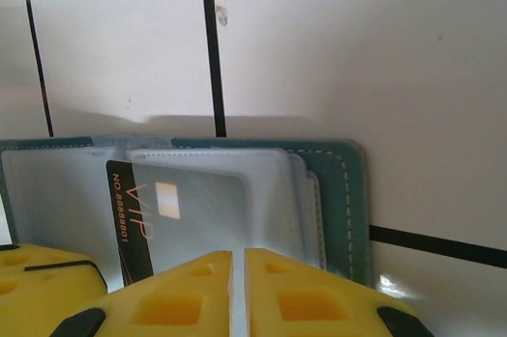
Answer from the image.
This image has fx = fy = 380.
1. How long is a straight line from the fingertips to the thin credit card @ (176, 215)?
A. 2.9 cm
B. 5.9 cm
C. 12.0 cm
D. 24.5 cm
A
